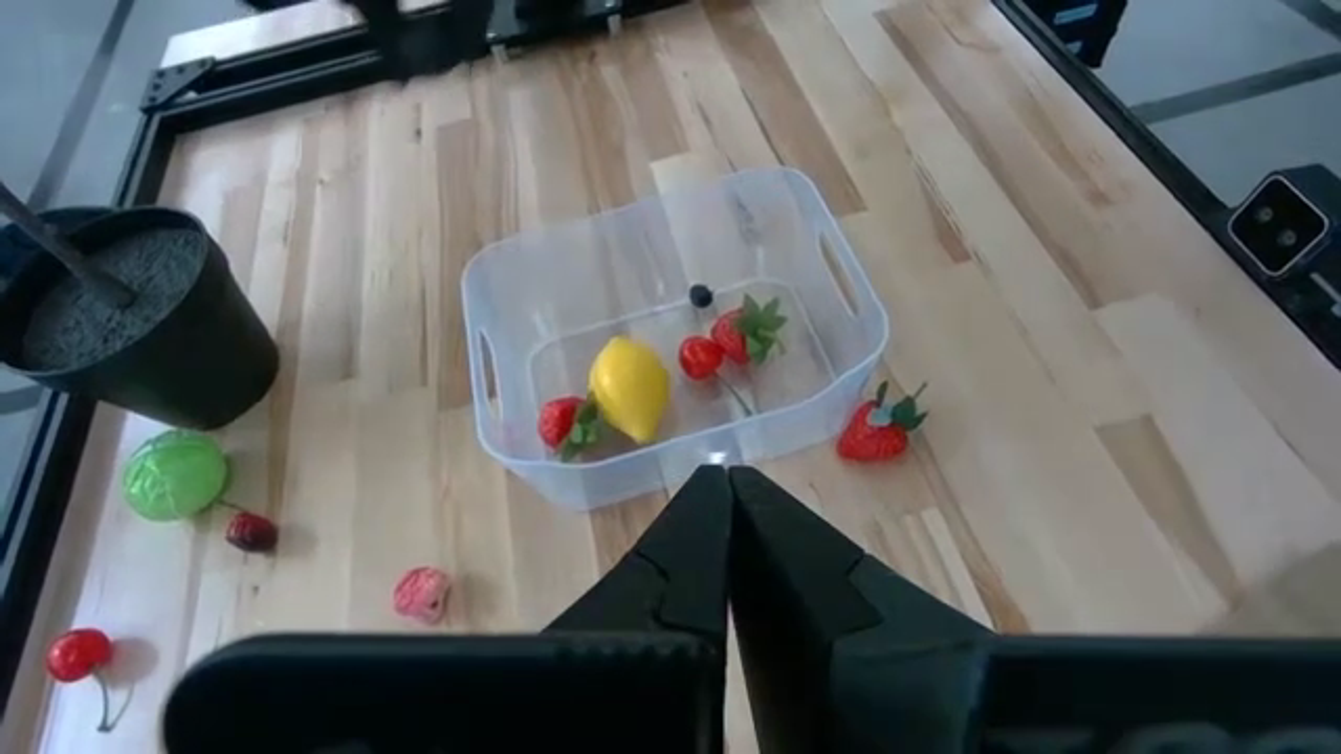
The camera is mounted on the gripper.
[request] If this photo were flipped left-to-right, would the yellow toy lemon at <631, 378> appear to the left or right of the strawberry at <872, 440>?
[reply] right
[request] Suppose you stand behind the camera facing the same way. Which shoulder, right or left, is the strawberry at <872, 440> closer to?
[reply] right
